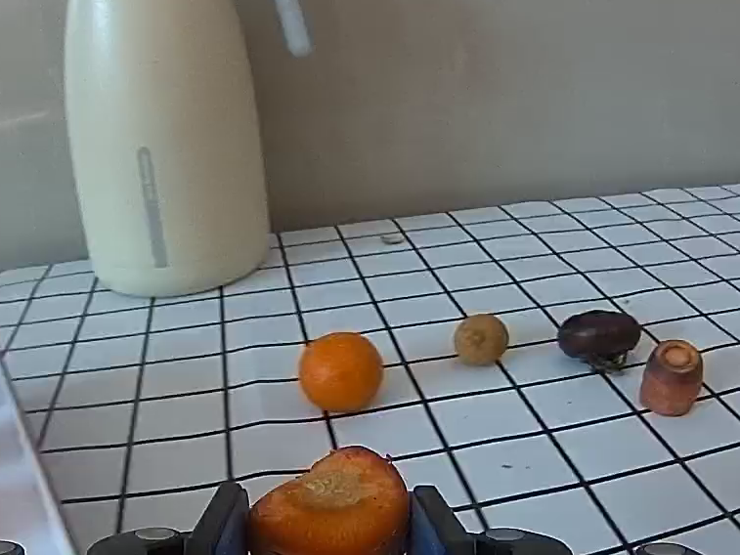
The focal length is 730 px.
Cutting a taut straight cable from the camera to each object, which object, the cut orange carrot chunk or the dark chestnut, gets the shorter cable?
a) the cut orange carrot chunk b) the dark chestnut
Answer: a
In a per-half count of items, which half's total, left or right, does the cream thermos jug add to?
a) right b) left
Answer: b
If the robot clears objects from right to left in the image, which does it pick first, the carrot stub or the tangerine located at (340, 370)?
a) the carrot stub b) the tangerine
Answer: a
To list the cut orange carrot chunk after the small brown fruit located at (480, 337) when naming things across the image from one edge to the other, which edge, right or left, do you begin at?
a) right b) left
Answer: a
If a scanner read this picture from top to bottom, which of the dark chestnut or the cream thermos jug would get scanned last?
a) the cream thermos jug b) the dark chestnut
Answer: b
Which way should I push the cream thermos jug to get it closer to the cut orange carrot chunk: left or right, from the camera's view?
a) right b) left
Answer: a
